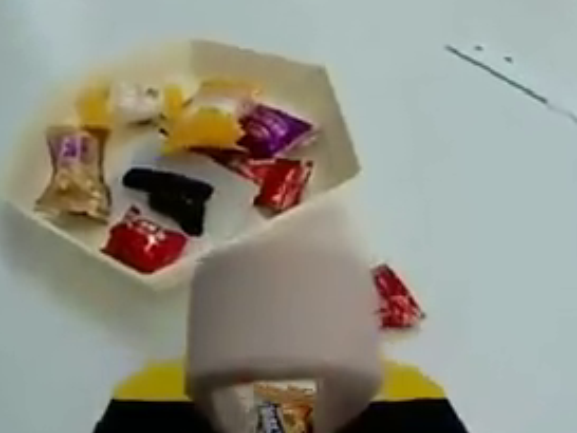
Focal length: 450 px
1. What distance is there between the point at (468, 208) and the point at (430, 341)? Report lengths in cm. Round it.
Approx. 10 centimeters
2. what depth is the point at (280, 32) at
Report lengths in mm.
Approx. 424 millimeters
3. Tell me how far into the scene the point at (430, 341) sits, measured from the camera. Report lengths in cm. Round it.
Approx. 19 centimeters
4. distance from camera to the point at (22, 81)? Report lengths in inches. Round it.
Approx. 14 inches
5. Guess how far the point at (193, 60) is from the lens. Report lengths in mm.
Approx. 326 millimeters
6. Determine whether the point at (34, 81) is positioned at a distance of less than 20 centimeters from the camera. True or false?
False
